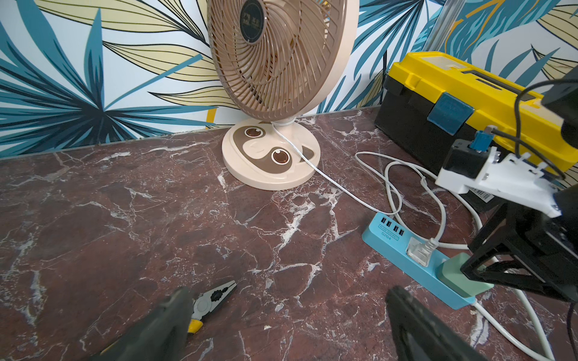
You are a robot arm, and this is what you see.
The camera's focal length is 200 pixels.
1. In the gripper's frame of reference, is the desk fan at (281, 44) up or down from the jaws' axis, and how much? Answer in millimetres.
up: 115 millimetres
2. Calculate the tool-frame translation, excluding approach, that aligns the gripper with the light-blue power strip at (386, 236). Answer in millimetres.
right: 157 millimetres, down: 134 millimetres
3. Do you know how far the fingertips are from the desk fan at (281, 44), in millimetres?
257 millimetres
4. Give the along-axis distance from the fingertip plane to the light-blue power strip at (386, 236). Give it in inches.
7.4 inches
